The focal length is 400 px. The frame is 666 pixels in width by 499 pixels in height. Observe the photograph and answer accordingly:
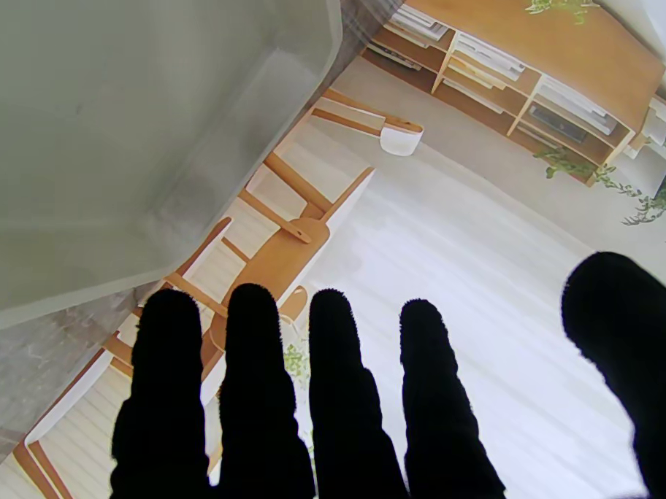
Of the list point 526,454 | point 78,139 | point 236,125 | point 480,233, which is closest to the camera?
point 78,139

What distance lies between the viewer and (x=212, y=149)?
31.7 centimetres

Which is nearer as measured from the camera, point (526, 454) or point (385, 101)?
point (526, 454)

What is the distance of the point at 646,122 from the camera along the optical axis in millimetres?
480

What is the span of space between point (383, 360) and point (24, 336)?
29.8 centimetres

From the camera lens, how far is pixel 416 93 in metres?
0.509

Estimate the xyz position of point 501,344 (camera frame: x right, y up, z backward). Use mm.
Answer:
(180, -102, -409)

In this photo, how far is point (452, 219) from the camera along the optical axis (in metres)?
0.452

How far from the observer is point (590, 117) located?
473 mm

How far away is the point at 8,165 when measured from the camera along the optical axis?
181 millimetres

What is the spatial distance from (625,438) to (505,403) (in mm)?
128

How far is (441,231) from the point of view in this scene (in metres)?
0.450

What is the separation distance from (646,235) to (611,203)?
55 mm

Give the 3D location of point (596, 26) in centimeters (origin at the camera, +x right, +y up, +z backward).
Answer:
(36.6, 31.0, -51.7)

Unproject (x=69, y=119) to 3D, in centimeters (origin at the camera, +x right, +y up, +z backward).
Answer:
(-11.8, 5.9, -19.2)

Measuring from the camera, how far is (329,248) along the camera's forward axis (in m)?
0.457

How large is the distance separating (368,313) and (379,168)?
0.578ft

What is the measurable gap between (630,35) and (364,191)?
451 millimetres

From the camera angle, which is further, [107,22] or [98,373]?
[98,373]

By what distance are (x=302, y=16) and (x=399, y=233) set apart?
0.827 ft

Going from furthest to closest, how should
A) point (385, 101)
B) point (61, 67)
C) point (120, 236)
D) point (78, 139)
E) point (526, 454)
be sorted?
point (385, 101)
point (526, 454)
point (120, 236)
point (78, 139)
point (61, 67)

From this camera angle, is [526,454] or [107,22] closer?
[107,22]

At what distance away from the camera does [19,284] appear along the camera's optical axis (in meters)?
0.190
